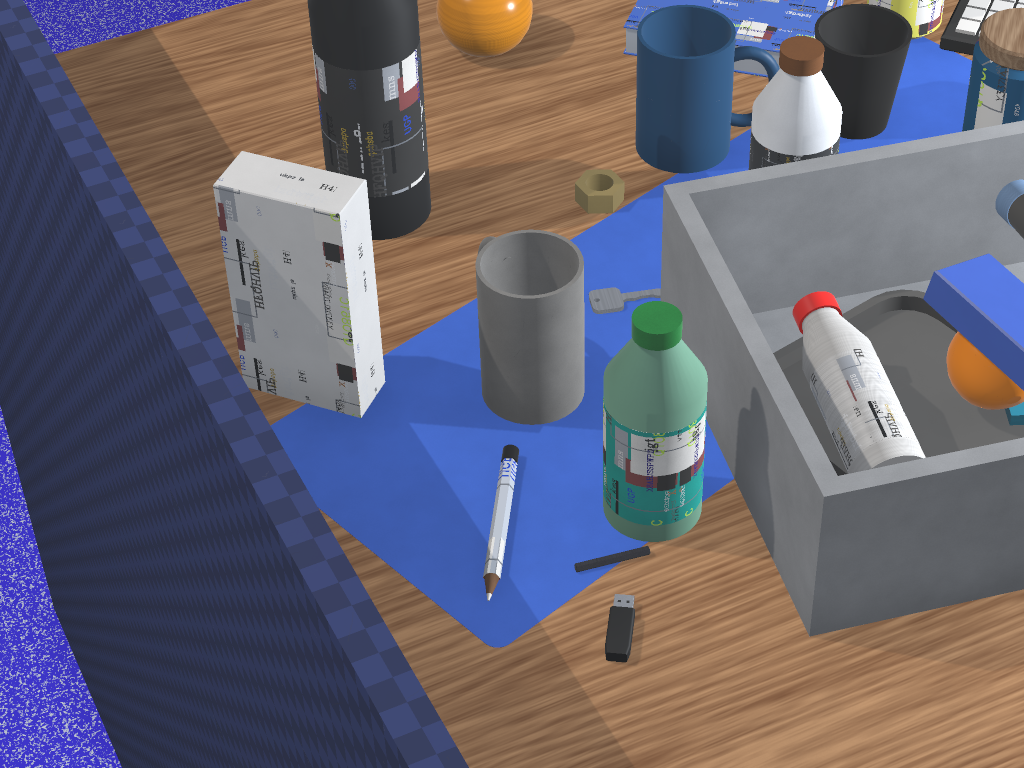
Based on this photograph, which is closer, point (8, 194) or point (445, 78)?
point (8, 194)

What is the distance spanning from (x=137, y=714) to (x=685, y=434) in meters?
0.637

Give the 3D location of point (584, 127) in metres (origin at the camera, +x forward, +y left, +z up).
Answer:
(1.650, -0.057, 0.202)

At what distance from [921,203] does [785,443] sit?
0.292m

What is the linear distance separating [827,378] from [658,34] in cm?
38.1

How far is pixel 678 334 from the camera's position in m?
1.233

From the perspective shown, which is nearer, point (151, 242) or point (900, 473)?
point (151, 242)

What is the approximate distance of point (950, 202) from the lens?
1.452 metres

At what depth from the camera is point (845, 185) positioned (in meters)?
1.417

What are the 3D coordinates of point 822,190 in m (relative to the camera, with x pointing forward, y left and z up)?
(1.415, -0.209, 0.130)

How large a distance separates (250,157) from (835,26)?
1.701ft

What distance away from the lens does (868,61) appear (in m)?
1.566

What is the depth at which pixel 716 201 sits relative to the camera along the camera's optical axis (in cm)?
139.7

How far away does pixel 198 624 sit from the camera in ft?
3.899

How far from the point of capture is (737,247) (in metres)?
1.429

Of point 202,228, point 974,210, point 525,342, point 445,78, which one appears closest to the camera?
point 525,342

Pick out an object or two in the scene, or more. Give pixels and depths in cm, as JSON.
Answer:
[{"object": "bottle", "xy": [654, 429], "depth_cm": 125.4}, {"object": "USB stick", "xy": [620, 628], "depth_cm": 125.7}]

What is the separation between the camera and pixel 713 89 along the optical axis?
1.556 meters
